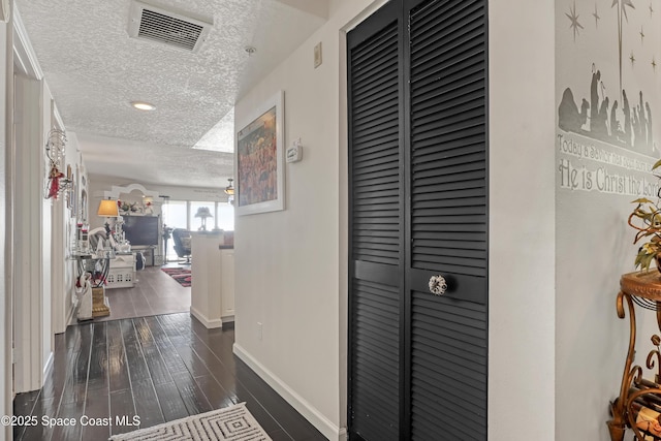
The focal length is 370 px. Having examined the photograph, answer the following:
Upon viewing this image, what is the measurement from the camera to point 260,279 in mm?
2775

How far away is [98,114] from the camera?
3506mm

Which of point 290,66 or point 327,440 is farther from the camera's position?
point 290,66

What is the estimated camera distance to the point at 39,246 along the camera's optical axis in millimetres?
2539

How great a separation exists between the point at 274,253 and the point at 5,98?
1601mm

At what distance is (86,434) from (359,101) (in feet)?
7.53

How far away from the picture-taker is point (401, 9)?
154cm

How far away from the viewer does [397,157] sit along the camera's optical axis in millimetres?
1581

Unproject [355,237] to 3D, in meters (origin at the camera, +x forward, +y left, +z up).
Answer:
(1.85, -0.13, -0.08)

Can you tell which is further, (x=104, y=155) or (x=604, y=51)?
(x=104, y=155)

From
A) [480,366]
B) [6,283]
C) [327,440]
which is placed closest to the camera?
[480,366]

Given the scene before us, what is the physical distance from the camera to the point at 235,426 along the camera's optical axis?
2043mm

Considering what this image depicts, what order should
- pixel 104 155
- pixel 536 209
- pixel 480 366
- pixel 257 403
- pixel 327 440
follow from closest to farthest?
1. pixel 536 209
2. pixel 480 366
3. pixel 327 440
4. pixel 257 403
5. pixel 104 155

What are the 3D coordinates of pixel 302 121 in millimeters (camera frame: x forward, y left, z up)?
(2229, 173, 604)

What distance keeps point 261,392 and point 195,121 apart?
2634 mm

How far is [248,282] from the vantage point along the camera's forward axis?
3.00 metres

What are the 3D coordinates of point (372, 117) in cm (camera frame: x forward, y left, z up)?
(173, -20, 49)

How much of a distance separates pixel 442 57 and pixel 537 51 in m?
0.38

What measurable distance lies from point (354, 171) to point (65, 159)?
3.56m

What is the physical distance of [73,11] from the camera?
72.9 inches

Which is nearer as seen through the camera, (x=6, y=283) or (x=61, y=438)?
(x=6, y=283)

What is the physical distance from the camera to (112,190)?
10453mm

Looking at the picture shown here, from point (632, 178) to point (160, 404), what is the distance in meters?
2.71
